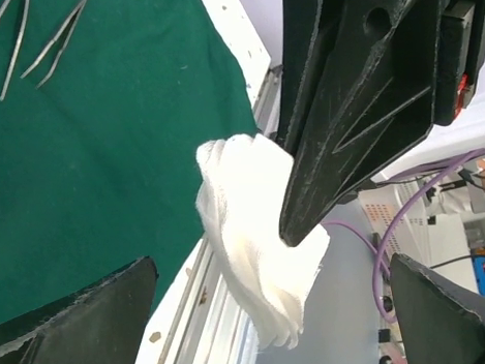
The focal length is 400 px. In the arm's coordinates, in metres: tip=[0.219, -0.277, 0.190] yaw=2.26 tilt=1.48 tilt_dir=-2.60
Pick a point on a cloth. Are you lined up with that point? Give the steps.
Cloth: at (245, 171)
Where the gripper would land if lowered vertically: (273, 259)
Error right in the image ≈ -0.033 m
Error up in the image ≈ 0.017 m
Image right, in the arm's axes = (cos(yaw), sin(yaw)) = (cos(2.26), sin(2.26)) = (-0.636, 0.772)
Image up, in the arm's axes = (-sin(yaw), cos(yaw)) = (-0.772, -0.636)
Move = error right · image right + error up · image up = -0.033 · (-0.636, 0.772) + 0.017 · (-0.772, -0.636) = (0.008, -0.036) m
Target = tip + move = (0.219, -0.277) + (0.008, -0.036) = (0.227, -0.313) m
Distance to move = √(0.008² + (-0.036)²) = 0.037 m
Lined up (within 0.02 m)? 0.037 ≥ 0.02, so no
